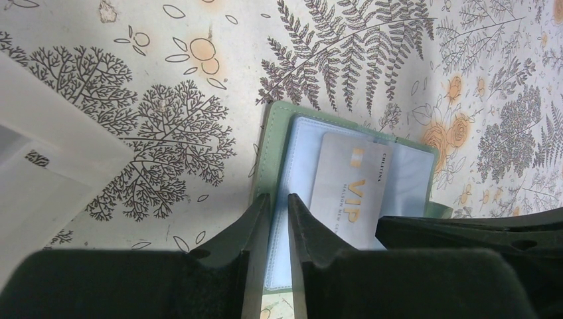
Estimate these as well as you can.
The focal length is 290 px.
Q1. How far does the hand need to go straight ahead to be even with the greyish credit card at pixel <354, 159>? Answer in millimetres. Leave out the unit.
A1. 30

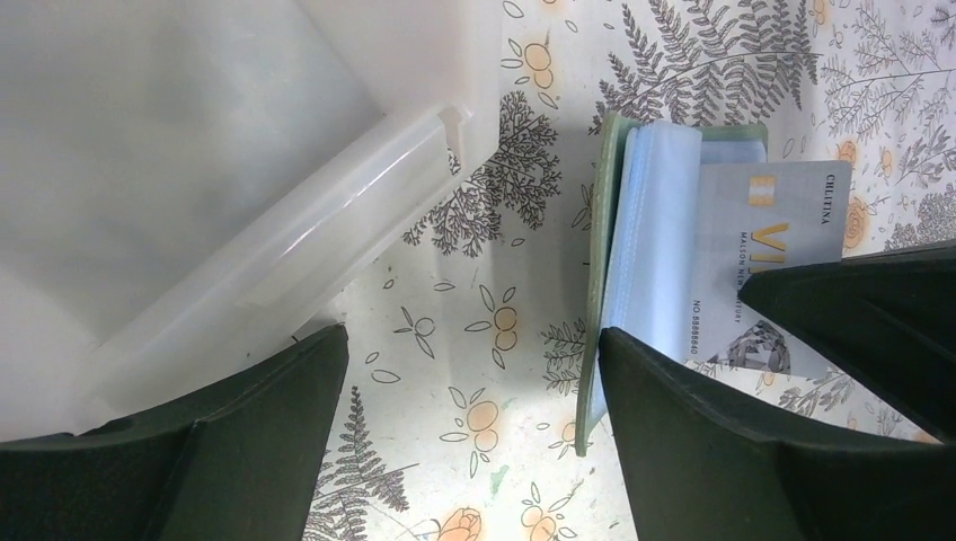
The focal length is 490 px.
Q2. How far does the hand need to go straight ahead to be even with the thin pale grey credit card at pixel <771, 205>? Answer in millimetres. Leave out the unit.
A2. 56

